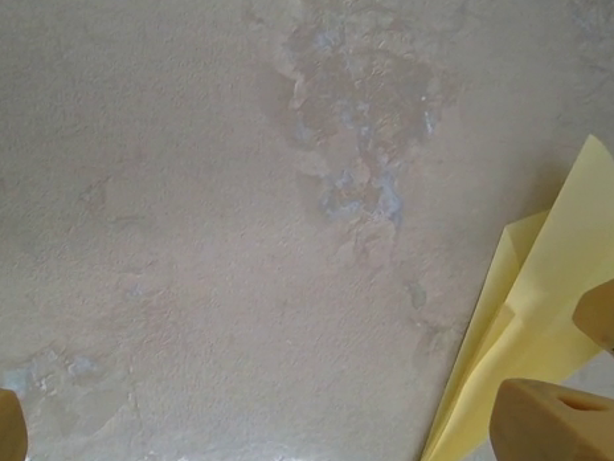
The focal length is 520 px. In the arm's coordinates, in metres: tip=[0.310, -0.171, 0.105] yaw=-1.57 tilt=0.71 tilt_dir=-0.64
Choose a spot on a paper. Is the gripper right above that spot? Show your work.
Paper: pixel (559, 253)
Going straight down, the gripper lands at: (130, 342)
Error right in the image ≈ 0.226 m
Error up in the image ≈ 0.034 m
Image right, in the arm's axes = (cos(yaw), sin(yaw)) = (cos(-1.57), sin(-1.57)) = (0.001, -1.000)
Image up, in the arm's axes = (-sin(yaw), cos(yaw)) = (1.000, 0.001)
Move = error right × image right + error up × image up = 0.226 × (0.001, -1.000) + 0.034 × (1.000, 0.001) = (0.034, -0.226) m
Goal = tip + move = (0.310, -0.171) + (0.034, -0.226) = (0.344, -0.397) m
Distance to move = √(0.034² + (-0.226)²) = 0.229 m
Lined up (within 0.02 m)? 0.229 ≥ 0.02, so no
